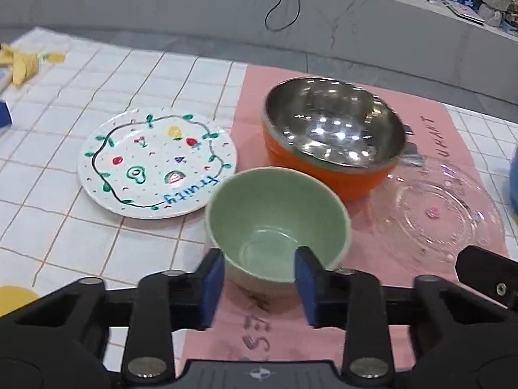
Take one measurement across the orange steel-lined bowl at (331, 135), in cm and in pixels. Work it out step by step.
True span ~ 11.6 cm
Edge pixels: (265, 98), (394, 166)
Span in the image = sqrt((394 - 265)**2 + (166 - 98)**2) = 146 px
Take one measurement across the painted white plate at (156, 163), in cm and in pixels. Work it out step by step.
True span ~ 14.2 cm
Edge pixels: (77, 164), (236, 164)
Span in the image = 236 - 77 = 159 px
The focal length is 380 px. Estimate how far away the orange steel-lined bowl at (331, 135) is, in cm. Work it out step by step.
Depth = focal length * true span / span in the image = 380 * 11.6 / 146 = 30.2 cm
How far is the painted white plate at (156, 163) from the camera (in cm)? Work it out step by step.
Depth = focal length * true span / span in the image = 380 * 14.2 / 159 = 33.9 cm
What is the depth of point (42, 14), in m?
1.36
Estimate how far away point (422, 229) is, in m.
0.32
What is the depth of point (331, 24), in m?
1.32
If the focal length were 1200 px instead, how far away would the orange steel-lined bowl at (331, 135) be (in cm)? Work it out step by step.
Depth = focal length * true span / span in the image = 1200 * 11.6 / 146 = 95.3 cm
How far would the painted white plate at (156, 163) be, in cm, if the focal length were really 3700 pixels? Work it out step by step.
Depth = focal length * true span / span in the image = 3700 * 14.2 / 159 = 330.4 cm
